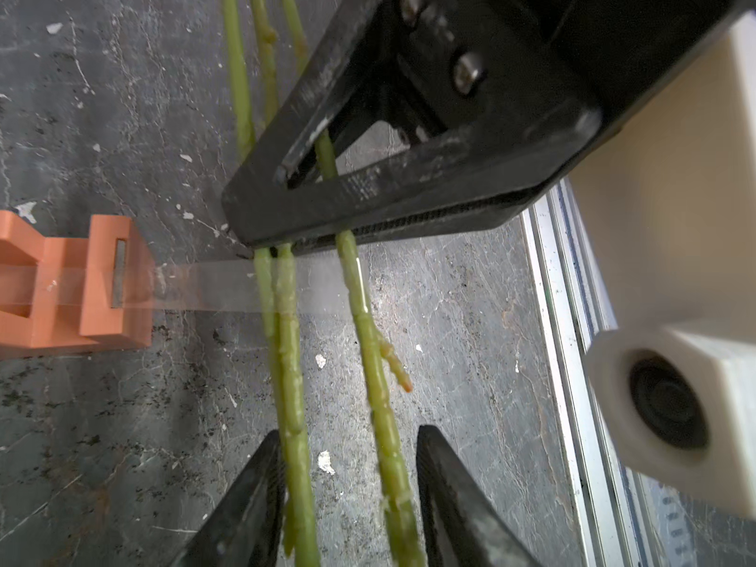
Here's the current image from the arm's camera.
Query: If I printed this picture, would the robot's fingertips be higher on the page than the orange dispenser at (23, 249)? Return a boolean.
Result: false
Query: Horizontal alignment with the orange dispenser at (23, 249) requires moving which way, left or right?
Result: left
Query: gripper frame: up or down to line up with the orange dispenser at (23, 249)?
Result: up
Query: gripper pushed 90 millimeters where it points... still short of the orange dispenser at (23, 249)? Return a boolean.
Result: false
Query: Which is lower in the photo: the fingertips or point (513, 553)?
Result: point (513, 553)
